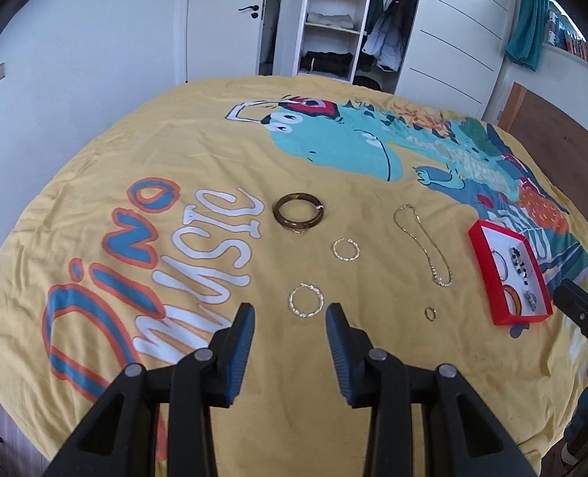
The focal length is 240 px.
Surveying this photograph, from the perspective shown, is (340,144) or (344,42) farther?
(344,42)

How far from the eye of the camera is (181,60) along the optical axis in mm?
1585

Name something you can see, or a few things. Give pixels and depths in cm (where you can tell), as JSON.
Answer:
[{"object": "small gold ring", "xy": [430, 313]}, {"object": "gold necklace", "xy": [423, 243]}, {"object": "dark brown bangle", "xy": [297, 213]}, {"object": "red box", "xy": [486, 257], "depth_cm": 33.0}]

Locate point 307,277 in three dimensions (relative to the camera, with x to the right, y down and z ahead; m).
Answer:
(0.017, 0.048, 0.294)

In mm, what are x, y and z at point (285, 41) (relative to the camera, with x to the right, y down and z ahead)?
(-54, -1351, 1231)

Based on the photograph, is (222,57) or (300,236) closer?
(300,236)

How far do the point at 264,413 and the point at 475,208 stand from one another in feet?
1.936

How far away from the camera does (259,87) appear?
0.843 metres

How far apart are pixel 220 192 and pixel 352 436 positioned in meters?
0.375

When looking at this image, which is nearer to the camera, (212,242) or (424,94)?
(212,242)

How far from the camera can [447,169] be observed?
556 millimetres

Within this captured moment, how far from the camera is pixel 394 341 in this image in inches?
9.81

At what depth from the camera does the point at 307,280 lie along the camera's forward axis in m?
0.291

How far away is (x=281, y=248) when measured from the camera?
0.317 meters

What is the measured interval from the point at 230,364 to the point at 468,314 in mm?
359

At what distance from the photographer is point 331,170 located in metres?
0.451

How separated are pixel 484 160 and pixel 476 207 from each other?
0.488m

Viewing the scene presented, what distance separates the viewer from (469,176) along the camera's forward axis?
0.565 m
